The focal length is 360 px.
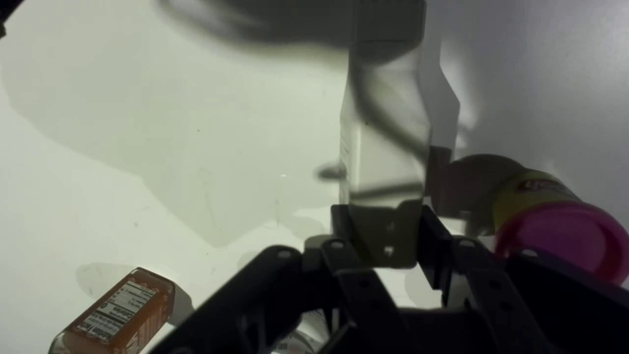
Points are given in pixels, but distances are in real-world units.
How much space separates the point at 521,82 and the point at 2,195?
42.6cm

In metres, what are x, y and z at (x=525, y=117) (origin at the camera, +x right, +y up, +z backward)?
(0.107, 0.032, -0.186)

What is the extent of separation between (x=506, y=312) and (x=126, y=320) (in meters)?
0.273

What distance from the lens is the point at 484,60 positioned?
180 mm

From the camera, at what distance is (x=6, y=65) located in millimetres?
267

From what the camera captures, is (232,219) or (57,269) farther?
(57,269)

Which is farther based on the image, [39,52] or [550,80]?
[39,52]

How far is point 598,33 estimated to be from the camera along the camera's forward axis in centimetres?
16.4

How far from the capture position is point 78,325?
0.845 ft

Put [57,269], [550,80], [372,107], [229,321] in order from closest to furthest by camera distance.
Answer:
[229,321] → [372,107] → [550,80] → [57,269]

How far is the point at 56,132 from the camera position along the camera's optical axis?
281 millimetres

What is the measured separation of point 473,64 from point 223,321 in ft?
0.549

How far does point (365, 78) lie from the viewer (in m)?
0.142

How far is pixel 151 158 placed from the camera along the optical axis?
265mm

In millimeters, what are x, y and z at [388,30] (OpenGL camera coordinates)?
(28, 58, -141)

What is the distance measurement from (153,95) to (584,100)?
24.9 cm

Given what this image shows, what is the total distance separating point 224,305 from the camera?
9.5 centimetres

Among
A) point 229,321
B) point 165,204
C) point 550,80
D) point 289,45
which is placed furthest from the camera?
point 165,204

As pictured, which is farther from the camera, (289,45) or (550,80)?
(289,45)

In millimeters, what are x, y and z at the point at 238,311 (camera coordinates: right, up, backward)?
(-20, -34, -92)

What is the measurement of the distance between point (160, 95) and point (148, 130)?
0.030 metres

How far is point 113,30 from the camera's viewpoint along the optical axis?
0.755 ft
